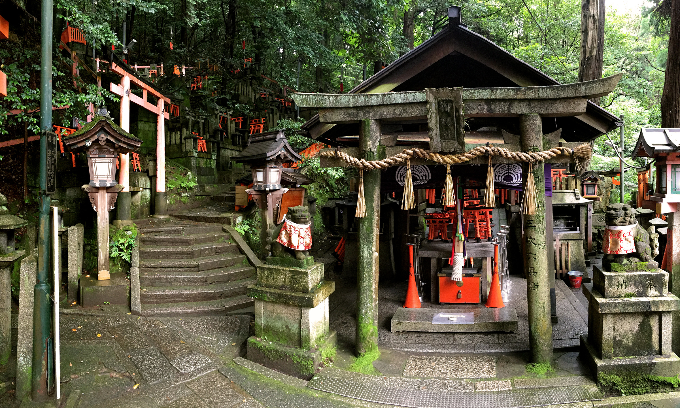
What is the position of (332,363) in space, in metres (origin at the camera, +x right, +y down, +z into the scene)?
(-0.12, 2.47, 5.69)

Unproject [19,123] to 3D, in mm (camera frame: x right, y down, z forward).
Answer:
(-8394, -2109, 9625)

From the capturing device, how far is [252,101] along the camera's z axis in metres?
21.3

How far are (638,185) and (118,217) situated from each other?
15.1 m

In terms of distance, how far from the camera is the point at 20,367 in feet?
14.8

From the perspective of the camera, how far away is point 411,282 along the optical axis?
776 centimetres

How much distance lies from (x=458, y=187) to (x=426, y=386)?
438 centimetres

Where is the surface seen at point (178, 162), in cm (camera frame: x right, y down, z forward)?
(-722, -186, 1645)

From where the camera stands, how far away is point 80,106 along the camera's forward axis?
1054 centimetres

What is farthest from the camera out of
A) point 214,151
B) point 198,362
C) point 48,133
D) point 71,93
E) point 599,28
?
point 214,151

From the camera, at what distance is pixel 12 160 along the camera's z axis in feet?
31.6

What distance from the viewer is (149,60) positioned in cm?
2088

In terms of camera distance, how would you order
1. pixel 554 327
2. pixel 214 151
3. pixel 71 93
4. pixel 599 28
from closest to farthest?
pixel 554 327 < pixel 71 93 < pixel 599 28 < pixel 214 151

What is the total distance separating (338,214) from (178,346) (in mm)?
13372

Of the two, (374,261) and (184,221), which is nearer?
(374,261)

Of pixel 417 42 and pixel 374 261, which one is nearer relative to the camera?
pixel 374 261

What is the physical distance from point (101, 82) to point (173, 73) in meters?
4.74

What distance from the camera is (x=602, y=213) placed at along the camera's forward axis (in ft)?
51.8

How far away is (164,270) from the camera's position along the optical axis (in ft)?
30.2

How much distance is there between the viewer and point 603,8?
1080cm

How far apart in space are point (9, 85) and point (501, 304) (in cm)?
1047

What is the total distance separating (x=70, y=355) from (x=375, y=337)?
193 inches

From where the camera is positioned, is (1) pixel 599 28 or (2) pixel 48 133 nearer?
(2) pixel 48 133
